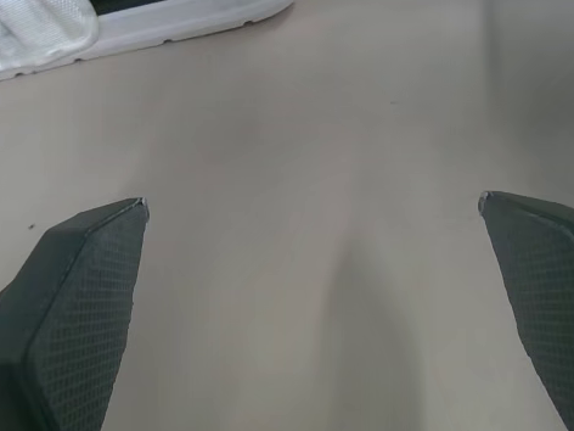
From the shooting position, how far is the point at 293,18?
0.258 m

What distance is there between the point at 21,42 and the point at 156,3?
0.235 ft

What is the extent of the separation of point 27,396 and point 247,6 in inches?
8.59

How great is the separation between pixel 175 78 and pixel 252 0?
0.055m

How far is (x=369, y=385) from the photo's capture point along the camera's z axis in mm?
133

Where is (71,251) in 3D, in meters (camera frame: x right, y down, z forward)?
(-0.031, 0.005, 0.069)

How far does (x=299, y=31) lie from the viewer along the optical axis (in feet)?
0.818

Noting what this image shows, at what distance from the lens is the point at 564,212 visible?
7.8 cm

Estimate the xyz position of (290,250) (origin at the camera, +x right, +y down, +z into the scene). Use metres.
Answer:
(0.001, 0.012, 0.164)

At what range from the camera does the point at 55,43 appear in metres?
0.237

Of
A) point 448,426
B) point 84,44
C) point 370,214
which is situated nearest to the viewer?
point 448,426

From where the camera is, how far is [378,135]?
19.2 centimetres

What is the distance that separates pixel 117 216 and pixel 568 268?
0.240 ft

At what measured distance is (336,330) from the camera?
145mm

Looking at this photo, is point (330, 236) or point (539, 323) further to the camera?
point (330, 236)

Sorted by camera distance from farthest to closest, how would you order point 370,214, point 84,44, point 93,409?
point 84,44 → point 370,214 → point 93,409

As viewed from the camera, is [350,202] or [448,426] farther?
[350,202]

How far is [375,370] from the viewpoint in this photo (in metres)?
0.135

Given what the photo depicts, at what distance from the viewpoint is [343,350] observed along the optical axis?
14.1 centimetres

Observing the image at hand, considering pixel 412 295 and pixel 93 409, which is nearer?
pixel 93 409

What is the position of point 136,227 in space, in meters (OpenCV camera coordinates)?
(-0.029, 0.002, 0.093)

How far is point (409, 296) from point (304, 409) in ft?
0.148
